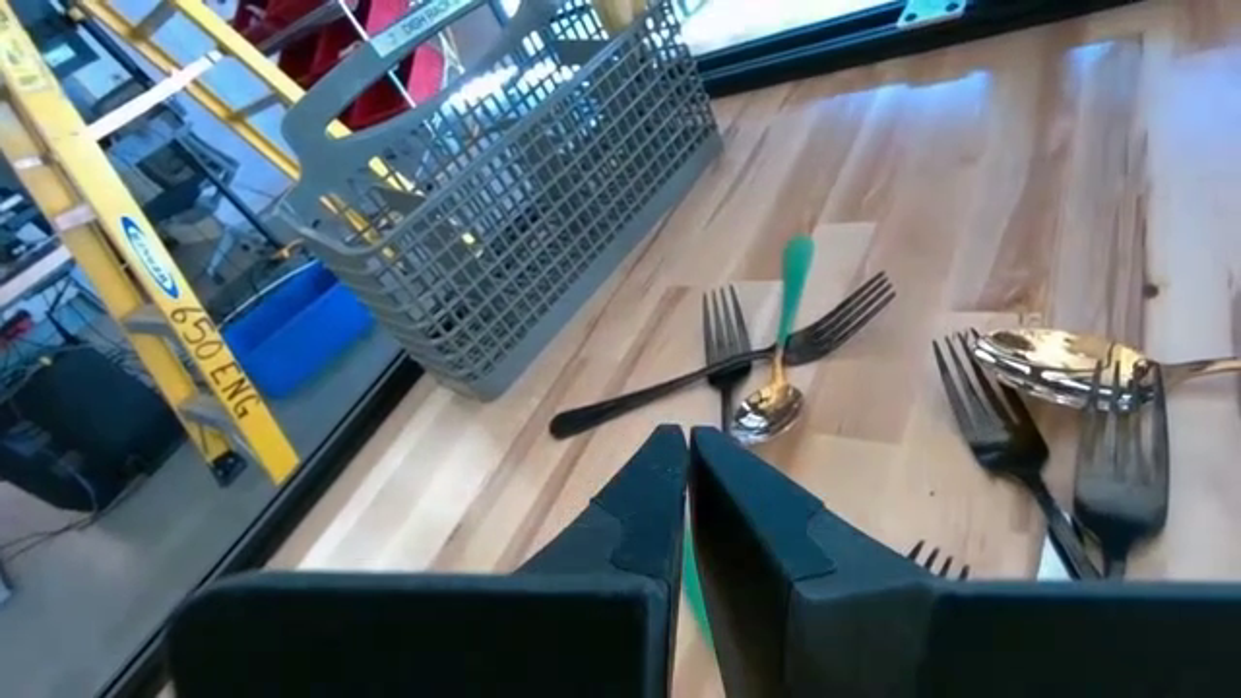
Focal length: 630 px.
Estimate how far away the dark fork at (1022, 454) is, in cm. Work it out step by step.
Physical size ≈ 2.2 cm
Edges: (991, 472), (1044, 443)
Size in pixels = √((1044 − 991)² + (472 − 443)²) = 60 px
Depth = focal length × physical size ÷ size in pixels = 630 × 2.2 ÷ 60 = 23.1 cm
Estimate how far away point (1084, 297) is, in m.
0.281
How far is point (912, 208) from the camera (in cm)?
37.8
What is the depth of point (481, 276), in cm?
39.9
